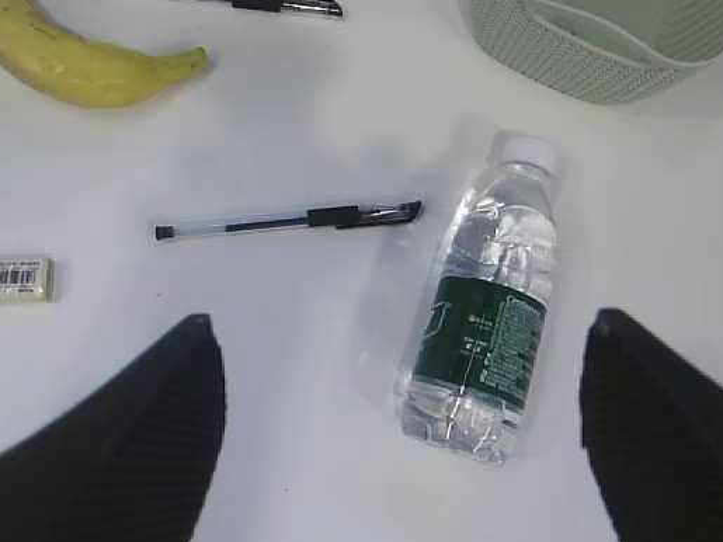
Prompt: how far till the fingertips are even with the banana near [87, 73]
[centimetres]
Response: Approximately 27.1 cm.

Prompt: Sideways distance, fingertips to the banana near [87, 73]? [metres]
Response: Probably 0.163 m left.

